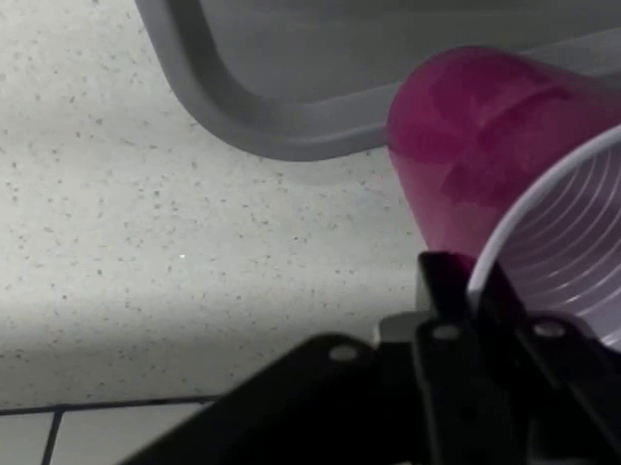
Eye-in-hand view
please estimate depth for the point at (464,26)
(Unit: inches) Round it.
12
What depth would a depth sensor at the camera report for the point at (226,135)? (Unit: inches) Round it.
12
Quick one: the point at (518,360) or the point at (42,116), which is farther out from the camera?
point at (42,116)
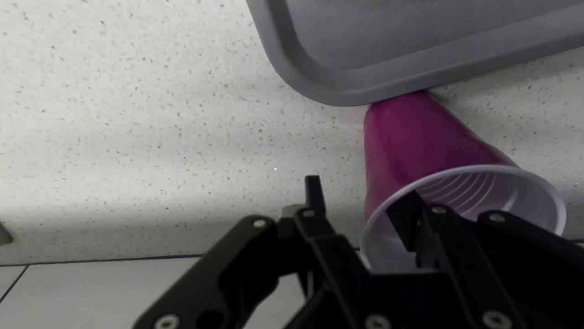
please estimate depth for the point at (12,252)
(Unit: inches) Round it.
14
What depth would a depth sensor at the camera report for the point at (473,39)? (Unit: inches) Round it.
8
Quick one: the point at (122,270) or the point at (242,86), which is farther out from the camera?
point at (122,270)
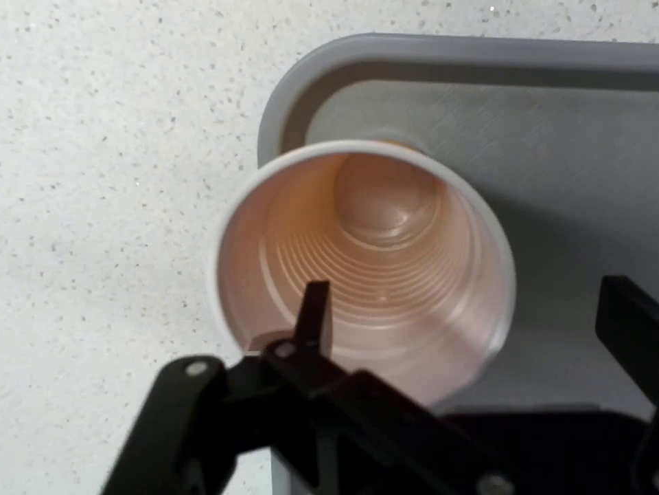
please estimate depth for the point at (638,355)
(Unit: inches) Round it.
5
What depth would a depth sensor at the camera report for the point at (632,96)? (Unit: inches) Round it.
9
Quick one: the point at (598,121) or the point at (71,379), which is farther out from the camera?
point at (71,379)
